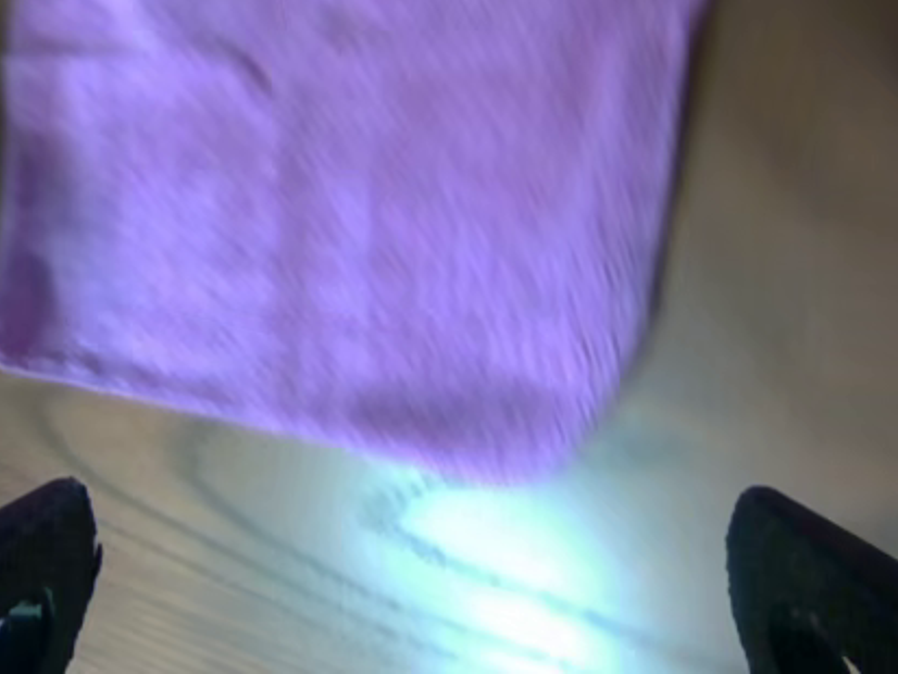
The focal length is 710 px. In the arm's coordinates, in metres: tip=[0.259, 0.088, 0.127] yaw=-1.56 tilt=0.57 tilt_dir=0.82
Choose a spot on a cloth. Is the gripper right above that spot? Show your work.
Cloth: pixel (346, 79)
Going straight down, the gripper lands at: (592, 376)
Gap right in the image ~ -0.088 m
Gap up in the image ~ 0.099 m
Image right, in the arm's axes = (cos(yaw), sin(yaw)) = (cos(-1.56), sin(-1.56)) = (0.011, -1.000)
Image up, in the arm's axes = (-sin(yaw), cos(yaw)) = (1.000, 0.011)
Move = gap right * image right + gap up * image up = -0.088 * (0.011, -1.000) + 0.099 * (1.000, 0.011) = (0.098, 0.089) m
Target = tip + move = (0.259, 0.088) + (0.098, 0.089) = (0.357, 0.177) m
Length of the move = sqrt(0.098**2 + 0.089**2) = 0.132 m
Lined up (within 0.02 m)? 0.132 >= 0.02, so no
